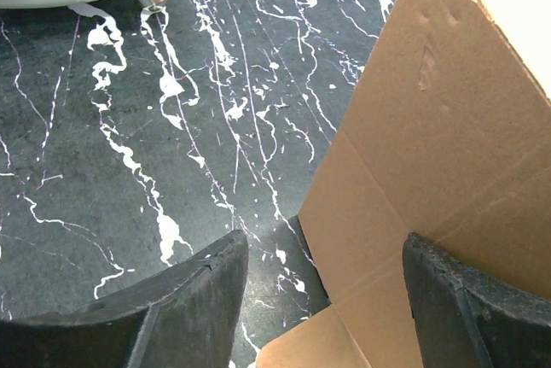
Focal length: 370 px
> What's the distance from the claw tips to the cardboard at pixel (522, 83)? (Unit: m) A rough figure will do.
0.09 m
